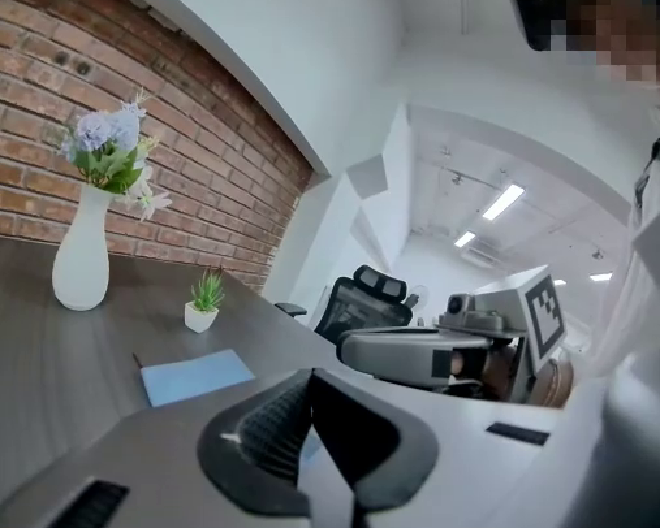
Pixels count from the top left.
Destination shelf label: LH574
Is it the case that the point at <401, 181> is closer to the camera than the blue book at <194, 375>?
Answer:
no
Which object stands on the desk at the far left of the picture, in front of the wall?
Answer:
A white vase of flowers
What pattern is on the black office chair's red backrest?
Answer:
The office chair's backrest isn't red; it is black mesh.
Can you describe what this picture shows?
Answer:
A gripper reaches over a dark desk holding a vase of flowers, a small potted plant and a blue book, with a brick wall, an office chair and another robotic device in a bright white room behind.
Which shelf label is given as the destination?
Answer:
LH574
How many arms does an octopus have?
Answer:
An octopus has eight arms.
